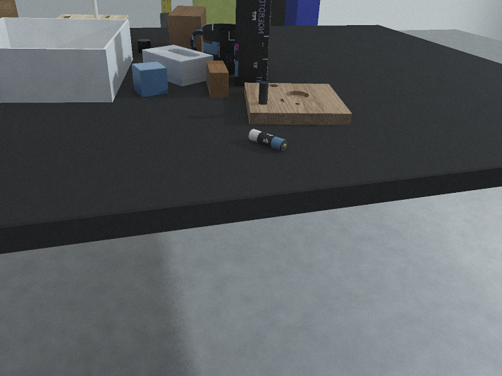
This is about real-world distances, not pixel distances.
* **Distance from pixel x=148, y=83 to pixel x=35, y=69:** 158 mm
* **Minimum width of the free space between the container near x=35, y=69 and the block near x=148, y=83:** 25 mm
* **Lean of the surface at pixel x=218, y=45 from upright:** 2 deg
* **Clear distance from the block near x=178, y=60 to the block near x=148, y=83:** 32 mm
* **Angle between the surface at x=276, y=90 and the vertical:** 87 deg
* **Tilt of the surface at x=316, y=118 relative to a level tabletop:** 90 deg
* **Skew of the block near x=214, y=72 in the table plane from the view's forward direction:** 11 deg
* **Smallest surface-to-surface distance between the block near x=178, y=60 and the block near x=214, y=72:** 13 mm
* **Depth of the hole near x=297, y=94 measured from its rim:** 6 mm
